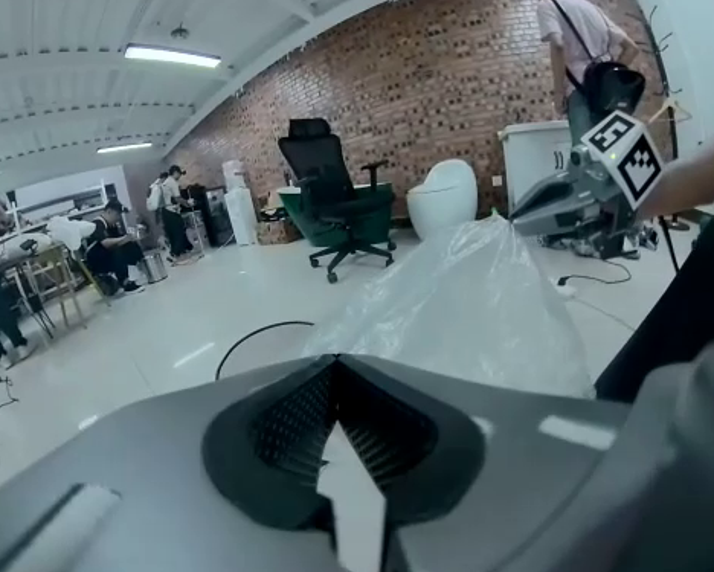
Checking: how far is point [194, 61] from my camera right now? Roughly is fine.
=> 1.5 m
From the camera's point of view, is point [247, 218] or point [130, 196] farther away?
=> point [130, 196]
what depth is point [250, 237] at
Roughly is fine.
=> 3.1 m
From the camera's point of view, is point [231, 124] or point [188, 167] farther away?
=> point [188, 167]
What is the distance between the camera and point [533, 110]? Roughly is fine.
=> 1.3 m
